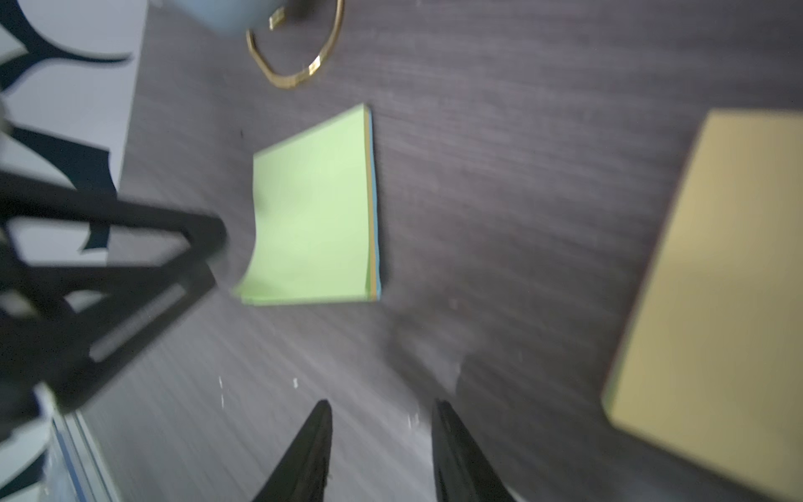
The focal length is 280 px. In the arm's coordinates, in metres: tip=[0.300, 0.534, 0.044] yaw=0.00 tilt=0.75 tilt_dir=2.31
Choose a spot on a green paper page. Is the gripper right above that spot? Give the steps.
Green paper page: pixel (313, 260)
Spot straight below the gripper: (415, 393)
Gap right in the picture ≈ -0.051 m
Gap up in the picture ≈ 0.050 m
Picture right, in the arm's axes = (cos(yaw), sin(yaw)) = (cos(0.00), sin(0.00)) = (1.000, 0.000)
Picture up, in the arm's axes = (-sin(yaw), cos(yaw)) = (0.000, 1.000)
Move = gap right × picture right + gap up × picture up = -0.051 × (1.000, 0.000) + 0.050 × (0.000, 1.000) = (-0.051, 0.050) m
Goal = tip + move = (0.300, 0.534) + (-0.051, 0.050) = (0.249, 0.584) m
Distance to move = √((-0.051)² + 0.050²) = 0.071 m
Lined up (within 0.02 m)? 0.071 ≥ 0.02, so no
